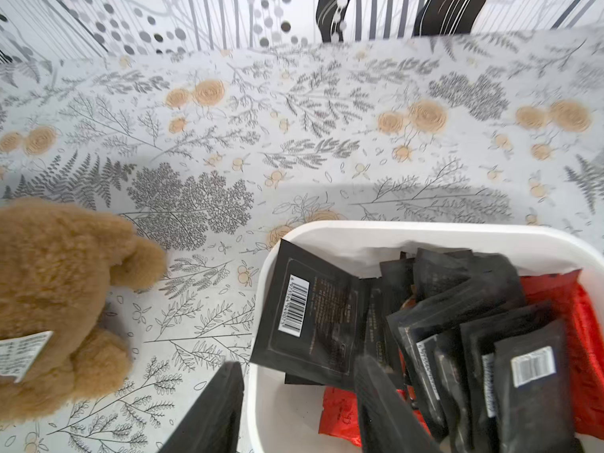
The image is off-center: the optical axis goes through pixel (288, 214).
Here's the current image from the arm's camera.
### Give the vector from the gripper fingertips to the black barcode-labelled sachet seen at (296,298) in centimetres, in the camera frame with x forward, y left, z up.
(9.3, -0.1, -0.1)

